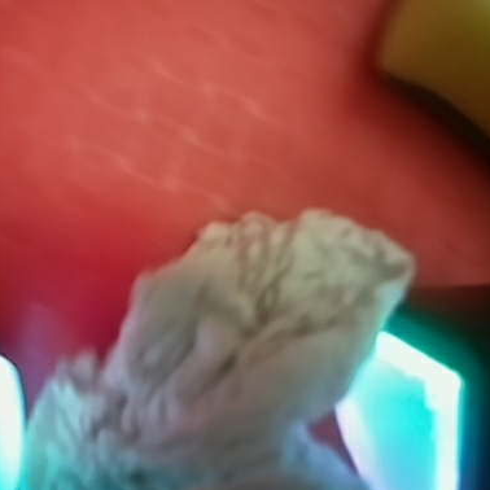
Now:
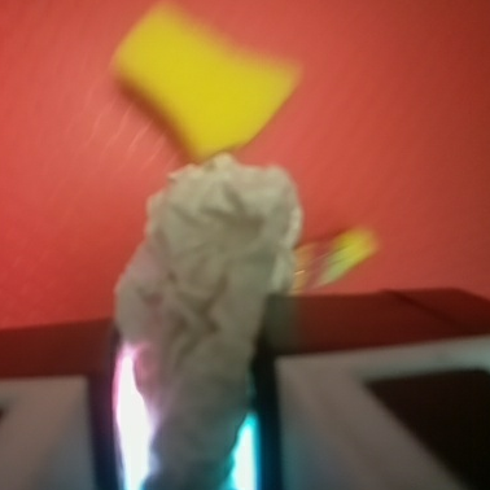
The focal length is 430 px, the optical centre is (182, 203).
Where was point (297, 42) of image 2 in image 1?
out of view
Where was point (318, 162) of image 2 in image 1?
out of view
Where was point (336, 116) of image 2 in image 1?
out of view
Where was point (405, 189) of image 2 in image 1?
out of view
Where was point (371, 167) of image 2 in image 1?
out of view
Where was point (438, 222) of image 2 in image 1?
out of view
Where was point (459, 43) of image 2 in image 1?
out of view
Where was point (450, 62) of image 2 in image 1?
out of view
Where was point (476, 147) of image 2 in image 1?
out of view
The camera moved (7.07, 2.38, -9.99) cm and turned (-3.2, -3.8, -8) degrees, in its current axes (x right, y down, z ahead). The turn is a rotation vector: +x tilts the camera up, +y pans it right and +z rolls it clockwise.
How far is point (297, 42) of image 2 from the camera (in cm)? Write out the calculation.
Same point in image 1: out of view, so can't triangulate
Estimated depth ≈ 17.5 cm
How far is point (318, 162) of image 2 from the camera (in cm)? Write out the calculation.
Same point in image 1: out of view, so can't triangulate
Estimated depth ≈ 17.9 cm
